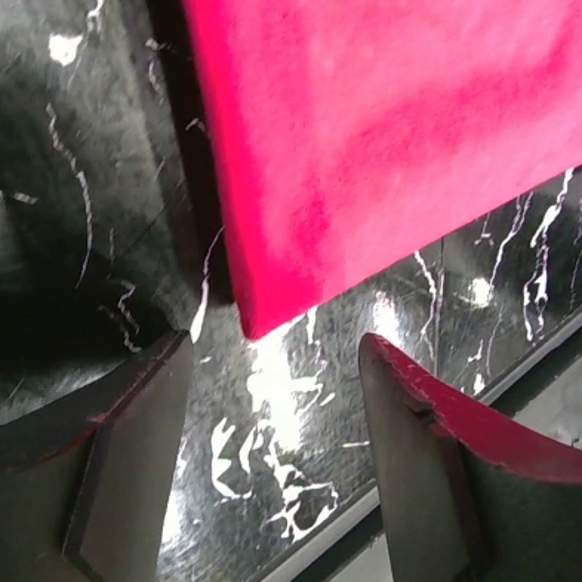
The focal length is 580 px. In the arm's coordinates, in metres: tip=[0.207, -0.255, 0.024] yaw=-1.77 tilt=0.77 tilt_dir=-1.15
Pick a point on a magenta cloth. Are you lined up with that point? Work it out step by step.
Magenta cloth: pixel (405, 70)
Where the gripper would land if it went straight down: (254, 340)
Offset right in the image ≈ 0.040 m
Offset up in the image ≈ 0.066 m
Image right, in the arm's axes = (cos(yaw), sin(yaw)) = (cos(-1.77), sin(-1.77)) = (-0.198, -0.980)
Image up, in the arm's axes = (-sin(yaw), cos(yaw)) = (0.980, -0.198)
Move = offset right × image right + offset up × image up = 0.040 × (-0.198, -0.980) + 0.066 × (0.980, -0.198) = (0.057, -0.052) m
New position = tip + move = (0.207, -0.255) + (0.057, -0.052) = (0.264, -0.307) m
Distance to move = √(0.057² + (-0.052)²) = 0.077 m
Lined up (within 0.02 m)? 0.077 ≥ 0.02, so no
